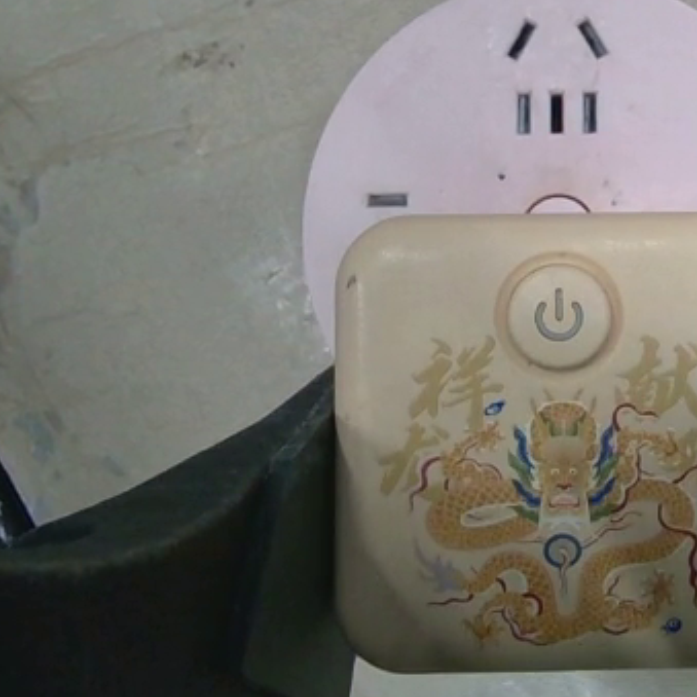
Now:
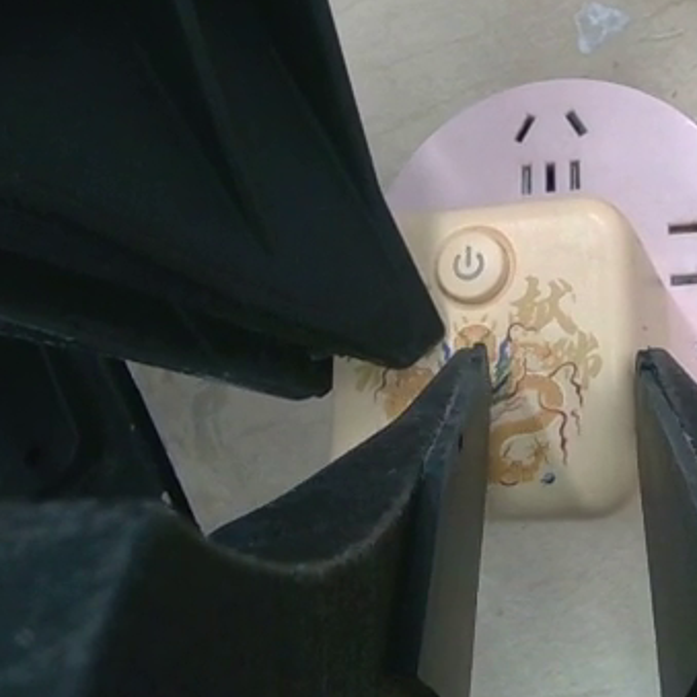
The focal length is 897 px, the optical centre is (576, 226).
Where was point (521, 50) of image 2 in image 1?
out of view
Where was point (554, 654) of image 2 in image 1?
hidden
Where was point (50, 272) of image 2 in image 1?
moved
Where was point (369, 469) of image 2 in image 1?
on the gripper
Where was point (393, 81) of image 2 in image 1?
out of view
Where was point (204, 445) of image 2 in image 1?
out of view
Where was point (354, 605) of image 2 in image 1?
on the gripper
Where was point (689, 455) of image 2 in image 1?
on the gripper
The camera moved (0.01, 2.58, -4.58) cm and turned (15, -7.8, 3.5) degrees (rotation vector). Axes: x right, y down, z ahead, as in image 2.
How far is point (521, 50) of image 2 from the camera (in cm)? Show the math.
In image 1: out of view, so can't triangulate
Estimated depth ≈ 27.6 cm
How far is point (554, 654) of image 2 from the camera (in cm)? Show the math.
In image 1: hidden, so can't triangulate
Estimated depth ≈ 21.9 cm
